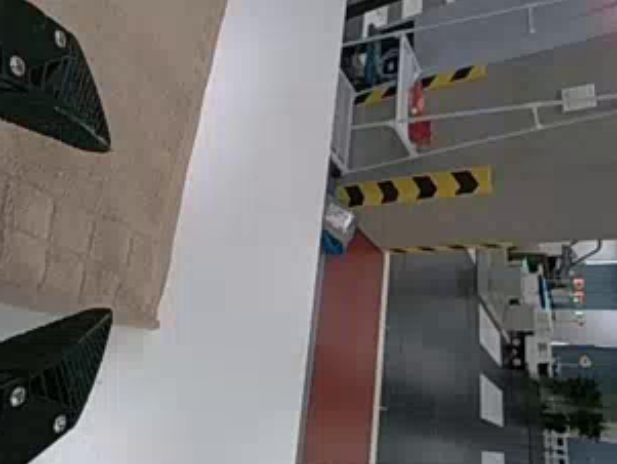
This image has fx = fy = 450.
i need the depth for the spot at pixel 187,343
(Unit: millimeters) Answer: 352
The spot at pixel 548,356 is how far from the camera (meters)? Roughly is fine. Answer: 8.93
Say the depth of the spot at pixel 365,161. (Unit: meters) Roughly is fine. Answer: 2.47
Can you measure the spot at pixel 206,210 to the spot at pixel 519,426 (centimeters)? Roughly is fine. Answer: 1073
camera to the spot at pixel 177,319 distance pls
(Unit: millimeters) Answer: 346
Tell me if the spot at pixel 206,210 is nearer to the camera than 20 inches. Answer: yes
